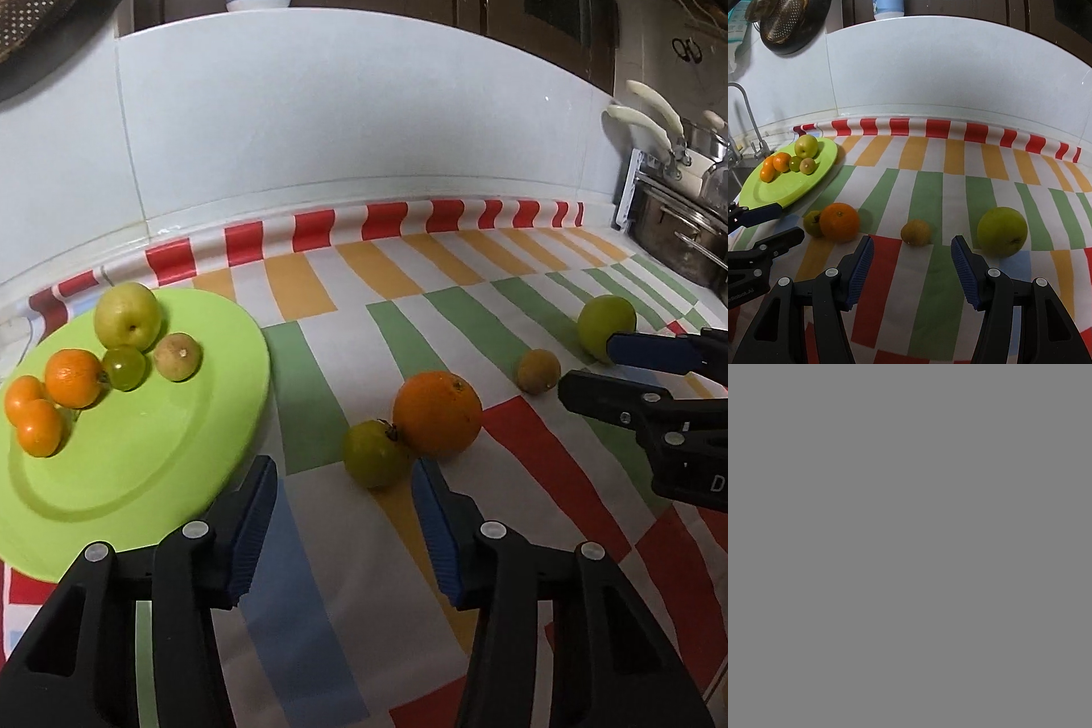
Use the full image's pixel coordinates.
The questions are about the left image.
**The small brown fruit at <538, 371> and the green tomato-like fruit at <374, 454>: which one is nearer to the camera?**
The green tomato-like fruit

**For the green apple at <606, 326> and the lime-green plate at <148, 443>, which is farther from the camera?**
The green apple

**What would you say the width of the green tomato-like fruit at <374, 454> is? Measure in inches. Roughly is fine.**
1 in

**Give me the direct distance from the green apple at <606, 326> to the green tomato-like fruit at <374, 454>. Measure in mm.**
181 mm

